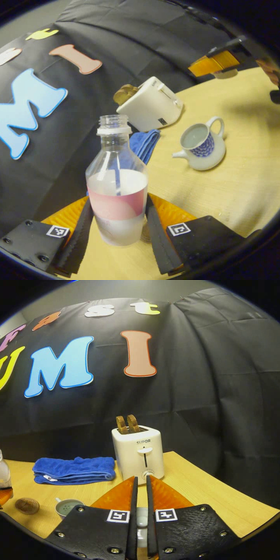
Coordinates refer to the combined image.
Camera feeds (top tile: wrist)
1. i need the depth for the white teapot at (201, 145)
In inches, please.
About 7.2 in
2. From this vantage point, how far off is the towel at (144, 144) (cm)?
About 41.3 cm
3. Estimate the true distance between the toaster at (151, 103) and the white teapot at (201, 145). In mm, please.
About 235 mm
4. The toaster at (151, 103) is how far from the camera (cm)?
About 36.5 cm
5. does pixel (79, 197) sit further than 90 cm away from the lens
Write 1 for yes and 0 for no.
0
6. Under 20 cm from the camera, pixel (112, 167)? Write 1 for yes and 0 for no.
1
